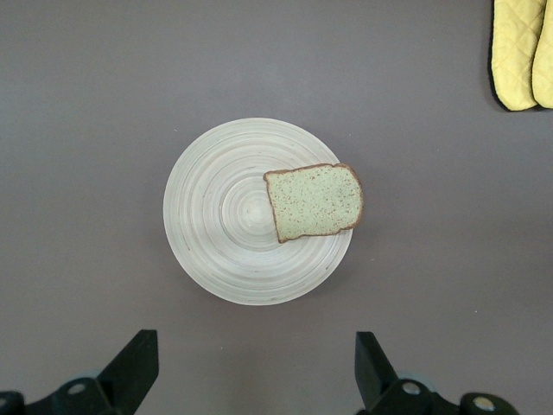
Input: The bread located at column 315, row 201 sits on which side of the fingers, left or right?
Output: Right, judging by the image.
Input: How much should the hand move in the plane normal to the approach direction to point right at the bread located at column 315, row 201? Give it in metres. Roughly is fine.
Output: Go 0.07m to the right and 0.05m up.
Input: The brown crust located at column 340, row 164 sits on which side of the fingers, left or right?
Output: Right, judging by the image.
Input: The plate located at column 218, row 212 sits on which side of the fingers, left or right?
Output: Left, judging by the image.
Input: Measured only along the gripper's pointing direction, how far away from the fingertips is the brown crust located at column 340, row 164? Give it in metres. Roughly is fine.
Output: Estimated 0.33m.
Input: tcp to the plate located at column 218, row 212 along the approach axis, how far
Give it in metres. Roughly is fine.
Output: 0.39m.
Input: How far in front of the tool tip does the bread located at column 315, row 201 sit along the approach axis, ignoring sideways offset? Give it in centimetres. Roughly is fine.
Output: Close to 35cm.
